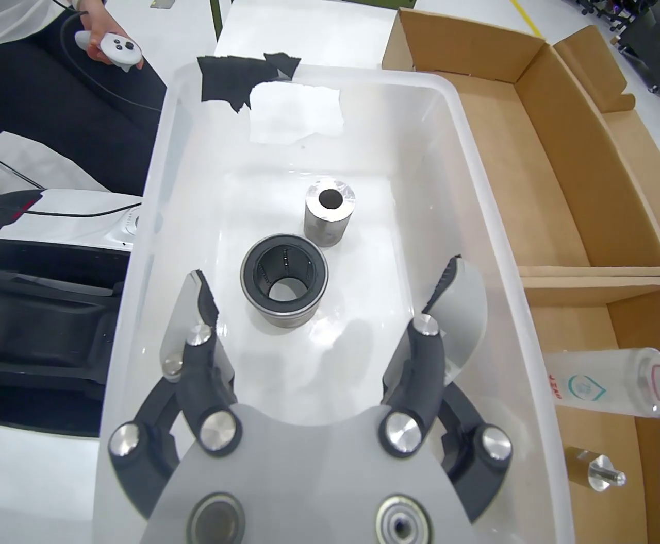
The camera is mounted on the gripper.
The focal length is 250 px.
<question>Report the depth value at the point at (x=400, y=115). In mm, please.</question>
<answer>193mm.</answer>
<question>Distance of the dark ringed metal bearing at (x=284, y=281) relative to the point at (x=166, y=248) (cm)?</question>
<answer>9.0cm.</answer>
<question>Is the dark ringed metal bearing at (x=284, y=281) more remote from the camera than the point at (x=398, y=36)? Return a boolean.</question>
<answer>False</answer>
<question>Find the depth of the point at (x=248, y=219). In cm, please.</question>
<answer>22.5cm.</answer>
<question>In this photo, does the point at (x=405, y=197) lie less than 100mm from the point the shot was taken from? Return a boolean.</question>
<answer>False</answer>
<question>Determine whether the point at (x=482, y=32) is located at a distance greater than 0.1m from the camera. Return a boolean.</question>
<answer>True</answer>
